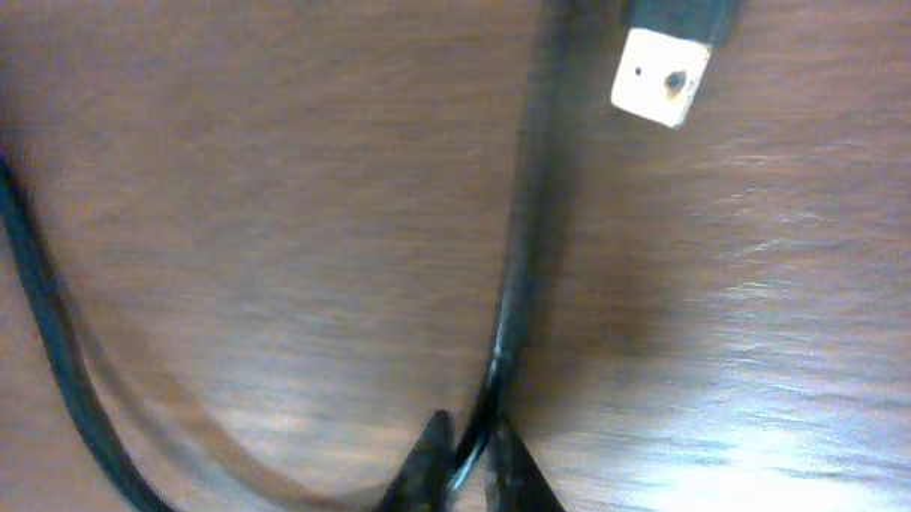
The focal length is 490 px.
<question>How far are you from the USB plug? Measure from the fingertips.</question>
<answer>about 9 centimeters</answer>
